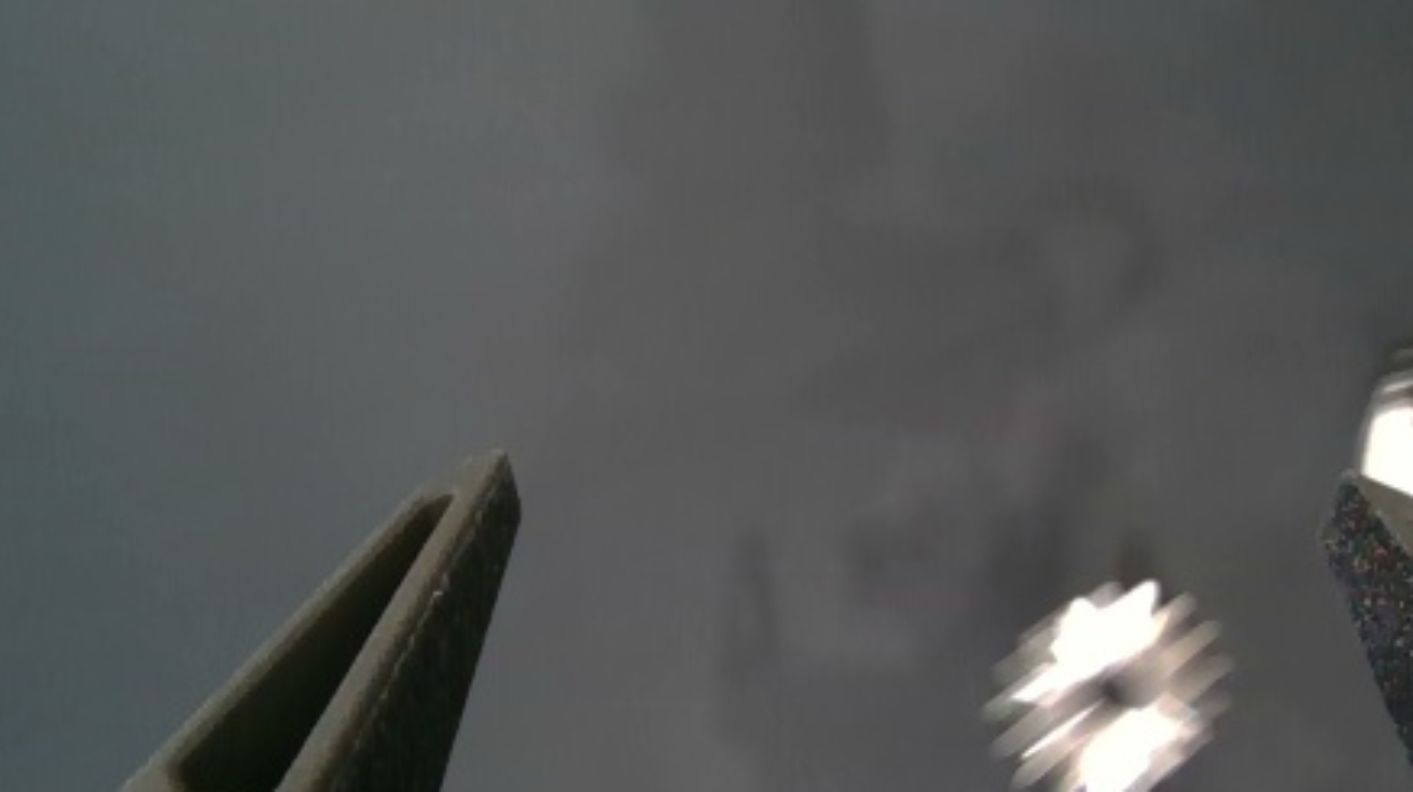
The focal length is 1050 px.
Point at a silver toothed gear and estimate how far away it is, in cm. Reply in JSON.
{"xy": [1110, 706], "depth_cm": 29.8}
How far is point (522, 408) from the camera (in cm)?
31.4
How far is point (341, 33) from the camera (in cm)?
32.0
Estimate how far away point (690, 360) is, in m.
0.309
